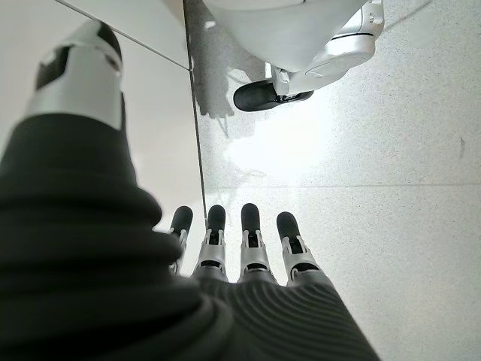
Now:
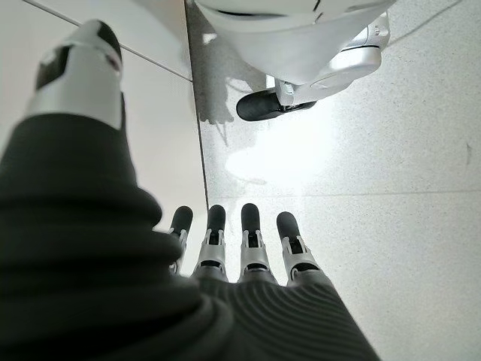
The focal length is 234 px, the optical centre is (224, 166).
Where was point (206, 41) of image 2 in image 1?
[203, 29]
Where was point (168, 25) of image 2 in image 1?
[165, 11]
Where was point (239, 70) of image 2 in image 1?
[236, 59]
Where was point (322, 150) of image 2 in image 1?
[318, 141]
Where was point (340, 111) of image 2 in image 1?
[337, 103]
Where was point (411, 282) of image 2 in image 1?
[401, 272]
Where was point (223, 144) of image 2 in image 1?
[220, 135]
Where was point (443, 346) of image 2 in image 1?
[431, 335]
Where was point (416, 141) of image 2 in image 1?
[411, 134]
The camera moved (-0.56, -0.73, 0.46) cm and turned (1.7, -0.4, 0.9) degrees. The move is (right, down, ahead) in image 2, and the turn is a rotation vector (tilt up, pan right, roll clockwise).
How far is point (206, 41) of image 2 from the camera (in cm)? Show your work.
Match in image 1: (203, 29)
Lens distortion: small
Corrected for the turn = (203, 29) rotated by (-1.7, 0.4, -0.9) degrees = (203, 39)
Parallax in x = 203 − 206 = -3 px, too small to triangulate
Depth ≈ 55.1 cm
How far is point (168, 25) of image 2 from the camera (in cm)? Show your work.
Match in image 1: (165, 11)
Lens distortion: small
Corrected for the turn = (165, 11) rotated by (-1.7, 0.4, -0.9) degrees = (166, 22)
Parallax in y = 22 − 25 = -3 px, too small to triangulate
Depth ≈ 39.3 cm
